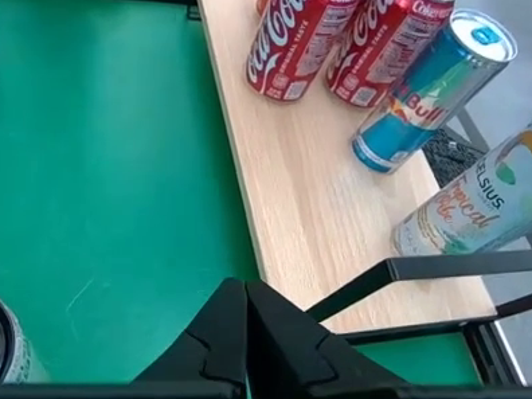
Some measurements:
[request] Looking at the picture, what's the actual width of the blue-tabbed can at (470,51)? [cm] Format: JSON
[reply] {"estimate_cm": 4.7}
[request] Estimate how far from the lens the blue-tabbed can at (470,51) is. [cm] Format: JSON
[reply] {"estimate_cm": 29.5}
